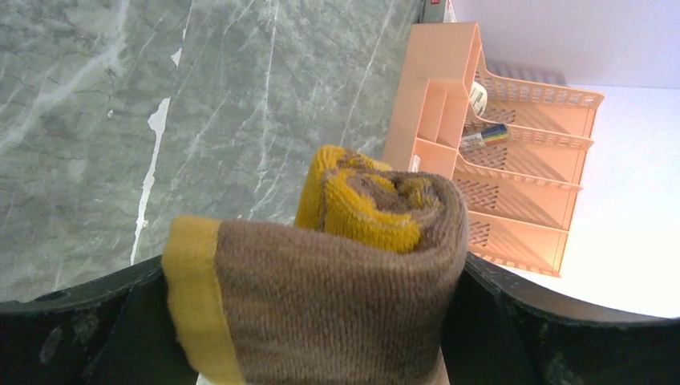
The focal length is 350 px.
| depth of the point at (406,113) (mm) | 481 |
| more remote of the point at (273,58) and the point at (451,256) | point at (273,58) |
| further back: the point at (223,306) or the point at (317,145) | point at (317,145) |
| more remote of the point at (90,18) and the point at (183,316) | point at (90,18) |
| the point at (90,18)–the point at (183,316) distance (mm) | 150 |
